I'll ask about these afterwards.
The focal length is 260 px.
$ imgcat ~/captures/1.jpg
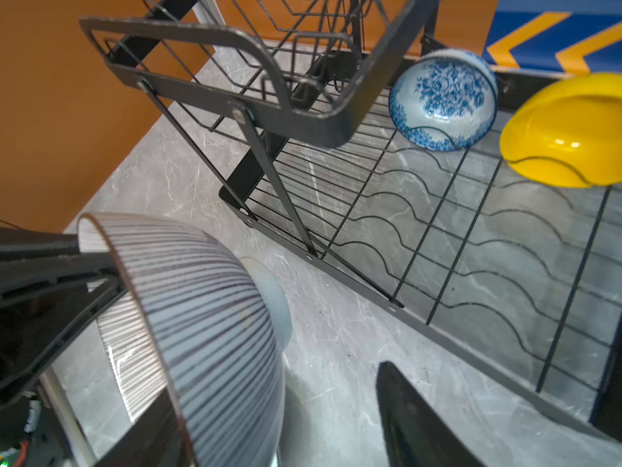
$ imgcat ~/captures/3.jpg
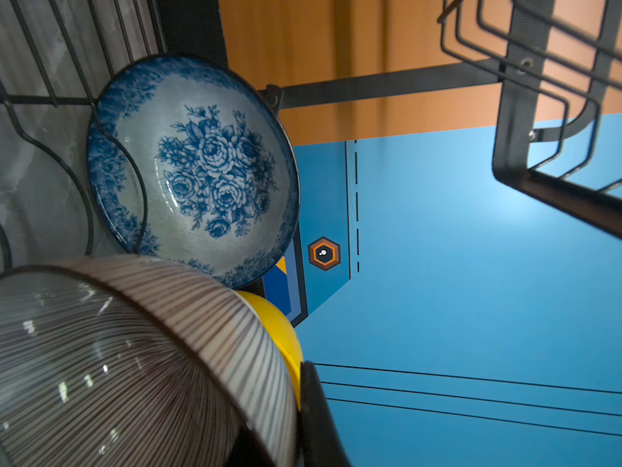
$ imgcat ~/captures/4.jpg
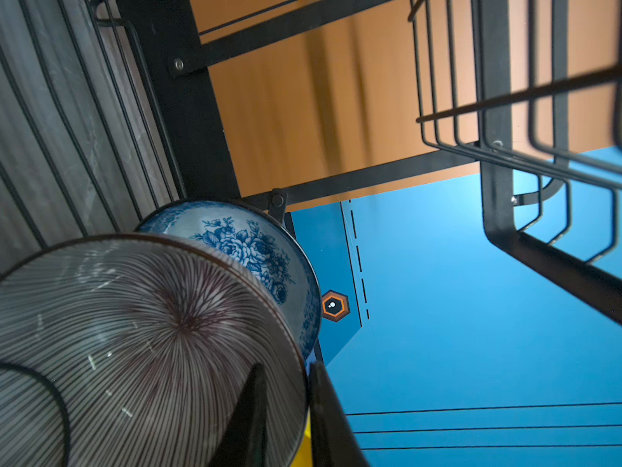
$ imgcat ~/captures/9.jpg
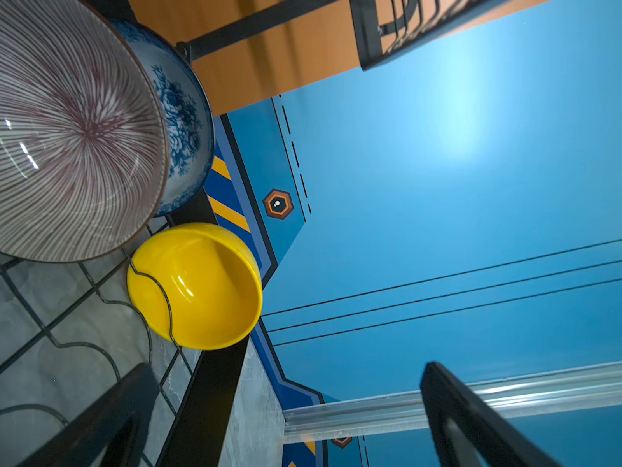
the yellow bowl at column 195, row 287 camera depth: 24.4cm
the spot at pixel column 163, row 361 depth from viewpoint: 22.9cm
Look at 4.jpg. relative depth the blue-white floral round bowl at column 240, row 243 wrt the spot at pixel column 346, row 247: -15.9cm
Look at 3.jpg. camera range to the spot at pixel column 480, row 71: 15.1cm
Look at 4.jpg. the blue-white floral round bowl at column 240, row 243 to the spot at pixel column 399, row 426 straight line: 41.1cm
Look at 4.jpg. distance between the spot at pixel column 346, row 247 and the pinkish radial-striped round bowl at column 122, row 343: 26.3cm
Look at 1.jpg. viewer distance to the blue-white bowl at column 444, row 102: 34.7cm
